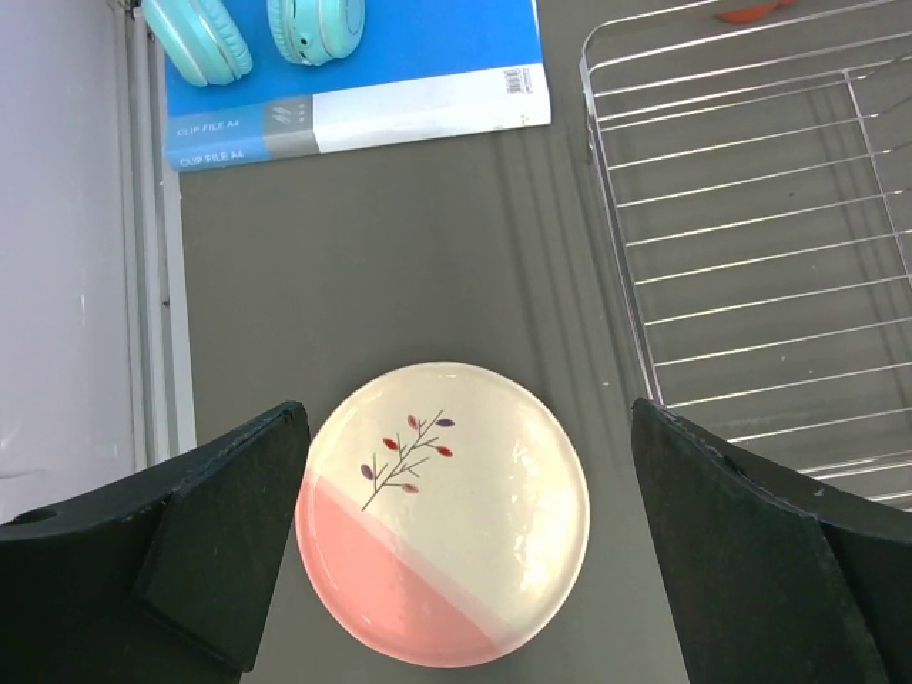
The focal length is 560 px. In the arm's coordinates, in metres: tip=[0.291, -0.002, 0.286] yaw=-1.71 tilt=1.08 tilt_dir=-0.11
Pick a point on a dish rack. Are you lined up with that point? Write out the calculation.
Dish rack: pixel (751, 143)
Spot straight below the gripper: (497, 445)
Error right in the picture ≈ 0.203 m
Error up in the picture ≈ 0.230 m
Picture right, in the arm's axes = (cos(yaw), sin(yaw)) = (cos(-1.71), sin(-1.71)) = (-0.139, -0.990)
Picture up, in the arm's axes = (-sin(yaw), cos(yaw)) = (0.990, -0.139)
Move = error right × picture right + error up × picture up = 0.203 × (-0.139, -0.990) + 0.230 × (0.990, -0.139) = (0.199, -0.233) m
Target = tip + move = (0.291, -0.002) + (0.199, -0.233) = (0.490, -0.235) m
Length of the move = √(0.199² + (-0.233)²) = 0.306 m
Lined up (within 0.02 m)? 0.306 ≥ 0.02, so no
